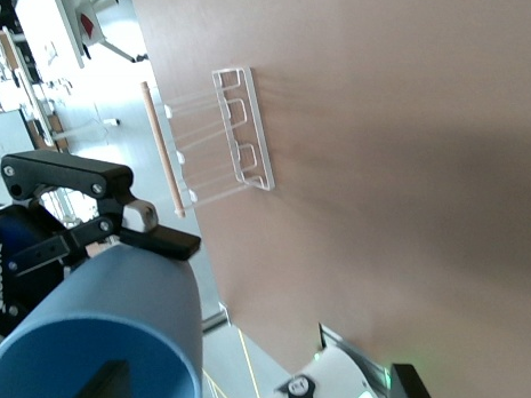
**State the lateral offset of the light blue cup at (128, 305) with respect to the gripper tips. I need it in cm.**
About 6.0 cm left.

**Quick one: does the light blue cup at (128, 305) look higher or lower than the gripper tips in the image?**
In the image, the light blue cup at (128, 305) appears higher than the gripper tips.

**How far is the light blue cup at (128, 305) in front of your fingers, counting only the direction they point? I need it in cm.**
Looks like 2.9 cm.

